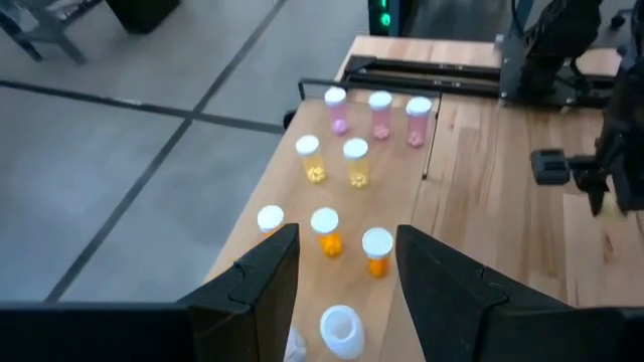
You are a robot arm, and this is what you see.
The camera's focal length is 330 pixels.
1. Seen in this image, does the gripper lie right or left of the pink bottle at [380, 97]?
left
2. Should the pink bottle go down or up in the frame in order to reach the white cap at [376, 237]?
down
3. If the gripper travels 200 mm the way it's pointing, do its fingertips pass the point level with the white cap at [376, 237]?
yes
